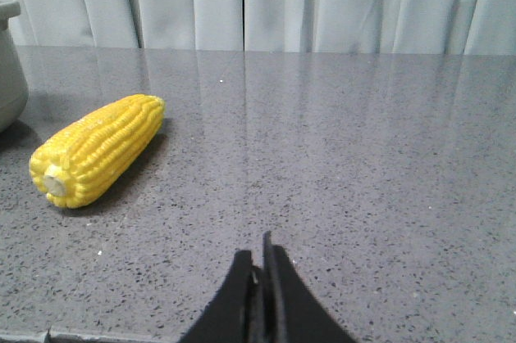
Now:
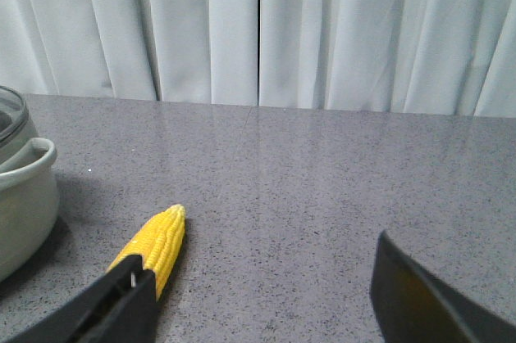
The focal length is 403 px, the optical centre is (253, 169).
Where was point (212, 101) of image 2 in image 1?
[197, 48]
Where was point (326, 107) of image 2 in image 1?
[314, 50]
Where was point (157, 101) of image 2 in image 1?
[139, 48]
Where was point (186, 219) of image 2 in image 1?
[165, 117]
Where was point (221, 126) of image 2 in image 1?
[206, 63]
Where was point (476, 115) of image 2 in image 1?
[465, 53]
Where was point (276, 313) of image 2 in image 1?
[263, 177]
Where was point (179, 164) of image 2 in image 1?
[160, 85]
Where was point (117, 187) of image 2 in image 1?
[93, 99]
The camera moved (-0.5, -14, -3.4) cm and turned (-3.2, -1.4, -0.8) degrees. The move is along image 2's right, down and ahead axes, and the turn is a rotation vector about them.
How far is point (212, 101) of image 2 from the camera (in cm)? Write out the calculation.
Same point in image 1: (197, 48)
Lens distortion: small
With the camera's turn undone = (197, 48) rotated by (3.2, 1.4, 0.8) degrees = (208, 23)
Shift in y = 23 − 101 = -78 px
Pixels from centre = 23 − 169 = -146 px
Depth = (focal length × move down − pixels from centre × move ahead) / shift = (403 × (-14) − (-146) × (-3.4)) / (-78) = (-5642 − 496.4) / (-78) = -6138.4 / (-78) = 78.7 cm
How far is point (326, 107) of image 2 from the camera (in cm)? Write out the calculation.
Same point in image 1: (314, 50)
Lens distortion: small
With the camera's turn undone = (314, 50) rotated by (3.2, 1.4, 0.8) degrees = (327, 26)
Shift in y = 26 − 107 = -81 px
Pixels from centre = 26 − 169 = -143 px
Depth = (focal length × move down − pixels from centre × move ahead) / shift = (403 × (-14) − (-143) × (-3.4)) / (-81) = (-5642 − 486.2) / (-81) = -6128.2 / (-81) = 75.7 cm
